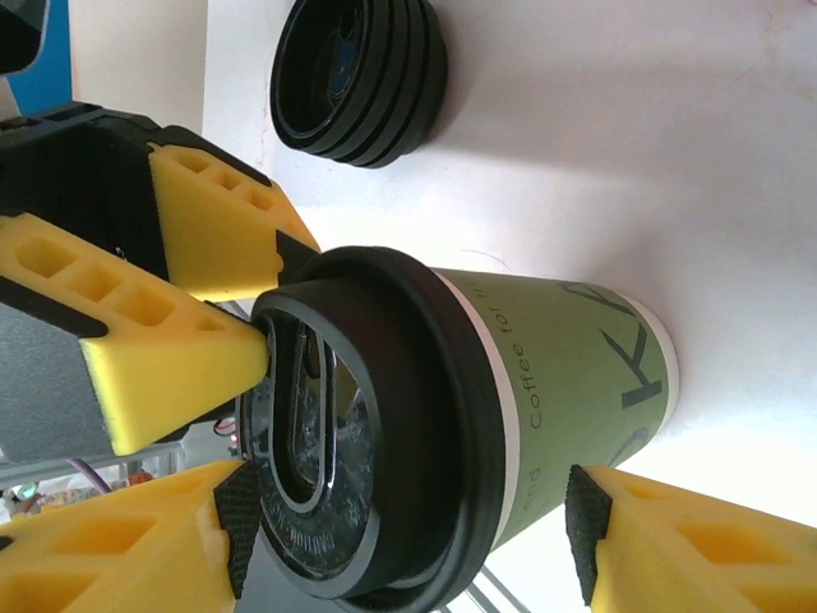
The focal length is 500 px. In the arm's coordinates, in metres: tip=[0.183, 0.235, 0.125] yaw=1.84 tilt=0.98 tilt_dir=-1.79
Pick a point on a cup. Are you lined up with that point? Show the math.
Cup: at (424, 411)
Going straight down, the gripper lands at: (413, 485)
Gap right in the picture: about 0.000 m
Gap up in the picture: about 0.014 m
Picture right, in the arm's axes = (cos(yaw), sin(yaw)) = (cos(1.84), sin(1.84)) = (-0.266, 0.964)
Picture up, in the arm's axes = (-sin(yaw), cos(yaw)) = (-0.964, -0.266)
Move = gap right * picture right + gap up * picture up = 0.000 * (-0.266, 0.964) + 0.014 * (-0.964, -0.266) = (-0.013, -0.004) m
Target = tip + move = (0.183, 0.235) + (-0.013, -0.004) = (0.170, 0.231) m
Length of the move = sqrt((-0.013)^2 + (-0.004)^2) = 0.014 m
Lined up (within 0.02 m)? 0.014 < 0.02, so yes
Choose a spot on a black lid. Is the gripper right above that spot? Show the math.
Black lid: at (375, 414)
Going straight down, the gripper lands at: (413, 485)
Gap right in the picture: about -0.002 m
Gap up in the picture: about 0.014 m
Picture right, in the arm's axes = (cos(yaw), sin(yaw)) = (cos(1.84), sin(1.84)) = (-0.266, 0.964)
Picture up, in the arm's axes = (-sin(yaw), cos(yaw)) = (-0.964, -0.266)
Move = gap right * picture right + gap up * picture up = -0.002 * (-0.266, 0.964) + 0.014 * (-0.964, -0.266) = (-0.013, -0.006) m
Target = tip + move = (0.183, 0.235) + (-0.013, -0.006) = (0.170, 0.229) m
Length of the move = sqrt((-0.013)^2 + (-0.006)^2) = 0.014 m
Lined up (within 0.02 m)? 0.014 < 0.02, so yes
